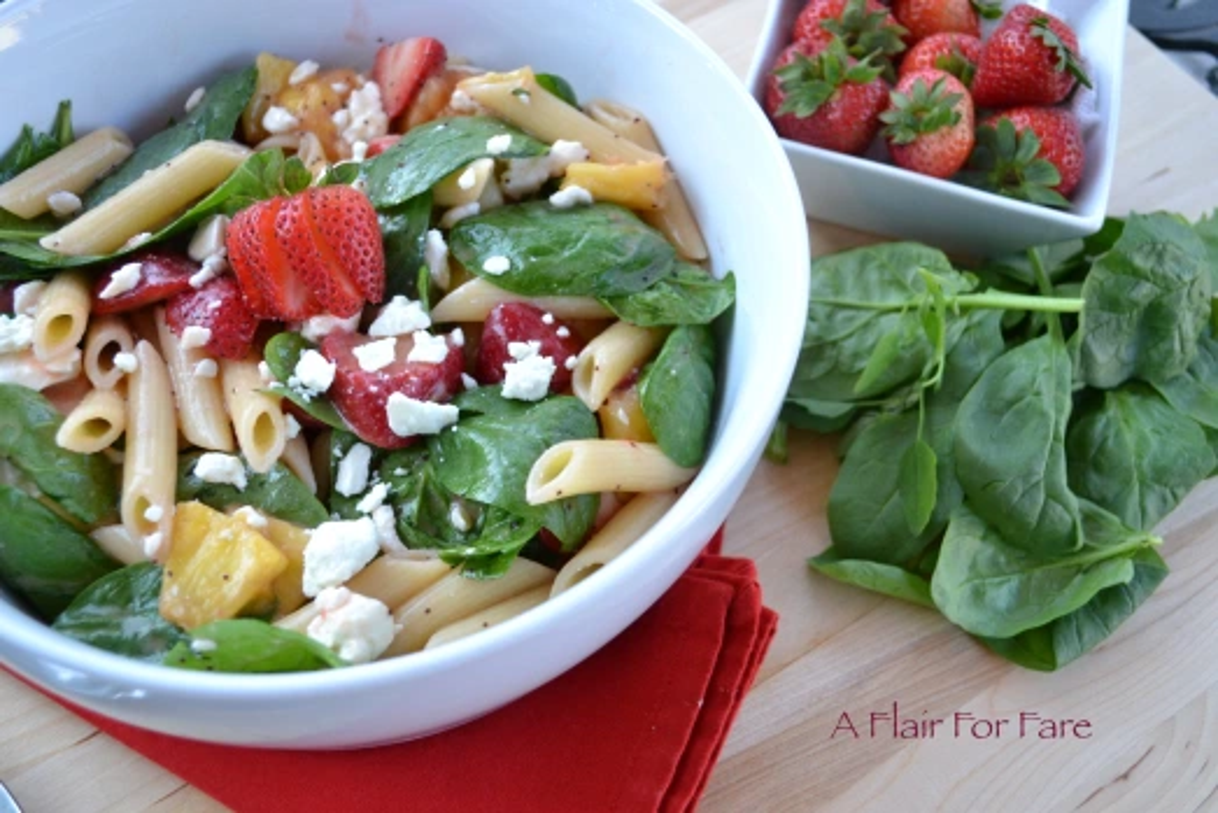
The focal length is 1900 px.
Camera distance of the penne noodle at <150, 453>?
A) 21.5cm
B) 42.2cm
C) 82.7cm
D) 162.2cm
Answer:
B
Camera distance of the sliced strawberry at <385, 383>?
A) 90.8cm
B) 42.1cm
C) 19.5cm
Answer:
B
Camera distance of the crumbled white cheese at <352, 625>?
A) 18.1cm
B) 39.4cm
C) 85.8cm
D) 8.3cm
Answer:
B
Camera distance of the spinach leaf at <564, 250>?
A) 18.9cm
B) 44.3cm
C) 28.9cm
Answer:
B
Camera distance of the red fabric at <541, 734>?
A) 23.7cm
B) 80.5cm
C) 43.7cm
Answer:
C
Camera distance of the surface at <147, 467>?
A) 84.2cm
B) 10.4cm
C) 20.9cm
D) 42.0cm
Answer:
D
